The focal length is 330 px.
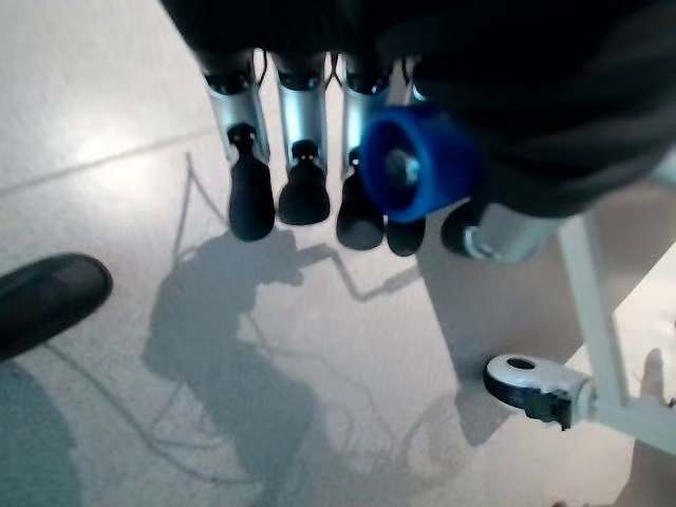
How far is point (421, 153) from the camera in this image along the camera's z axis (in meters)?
0.083

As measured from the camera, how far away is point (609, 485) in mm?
864

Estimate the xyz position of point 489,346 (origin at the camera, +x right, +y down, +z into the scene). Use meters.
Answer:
(0.296, 0.155, 0.662)

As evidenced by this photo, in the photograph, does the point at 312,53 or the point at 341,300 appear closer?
the point at 312,53

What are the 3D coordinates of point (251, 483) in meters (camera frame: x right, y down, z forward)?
(-0.124, 0.290, 0.448)

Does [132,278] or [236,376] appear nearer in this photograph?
[132,278]

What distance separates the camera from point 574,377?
0.528m

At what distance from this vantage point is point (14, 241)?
0.333 m

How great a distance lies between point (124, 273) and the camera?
0.378m

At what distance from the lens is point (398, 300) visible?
0.559m

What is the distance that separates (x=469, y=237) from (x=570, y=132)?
0.123 ft

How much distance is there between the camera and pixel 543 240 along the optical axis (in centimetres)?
8.6

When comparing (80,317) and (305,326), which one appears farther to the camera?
(305,326)

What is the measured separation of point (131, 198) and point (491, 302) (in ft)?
2.071

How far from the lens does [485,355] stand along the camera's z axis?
0.655 m

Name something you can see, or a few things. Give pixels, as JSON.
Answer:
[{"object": "white bed caster", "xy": [532, 385]}]

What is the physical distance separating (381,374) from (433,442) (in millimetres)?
177

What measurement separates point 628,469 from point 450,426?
0.630m
